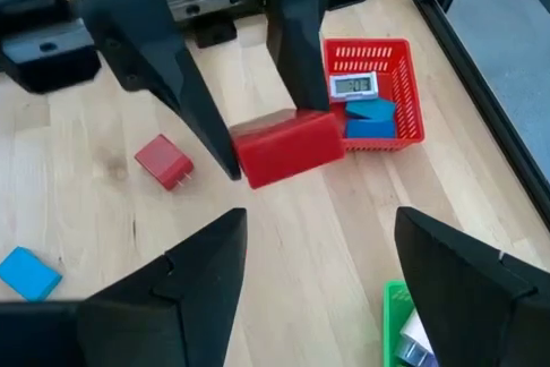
**If the camera pans left, does the pale blue block at 23,271 leave the frame earlier or later than whatever is at the centre right now?**
Later.

**Which image direction, right or left, takes a centred tool toward the green basket at 397,298?**
Right.

